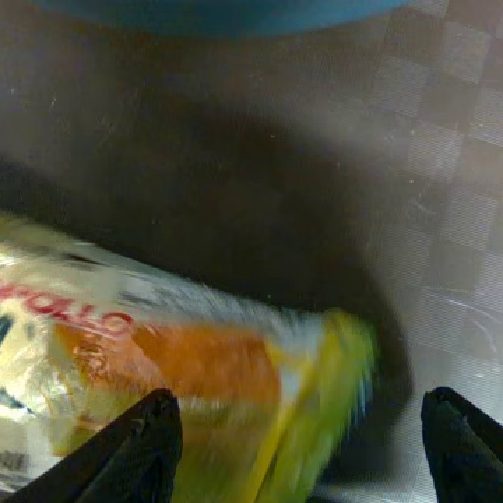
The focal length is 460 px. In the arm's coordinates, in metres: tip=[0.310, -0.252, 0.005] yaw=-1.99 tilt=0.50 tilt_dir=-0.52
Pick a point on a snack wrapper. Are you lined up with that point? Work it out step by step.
Snack wrapper: at (20, 330)
Where the gripper would land: (293, 412)
Gap right in the picture ≈ -0.056 m
Gap up in the picture ≈ 0.017 m
Picture right, in the arm's axes = (cos(yaw), sin(yaw)) = (cos(-1.99), sin(-1.99)) = (-0.407, -0.913)
Picture up, in the arm's axes = (-sin(yaw), cos(yaw)) = (0.913, -0.407)
Move = gap right × picture right + gap up × picture up = -0.056 × (-0.407, -0.913) + 0.017 × (0.913, -0.407) = (0.038, 0.044) m
Target = tip + move = (0.310, -0.252) + (0.038, 0.044) = (0.348, -0.208) m
Distance to move = √(0.038² + 0.044²) = 0.058 m
Lined up (within 0.02 m)? 0.058 ≥ 0.02, so no
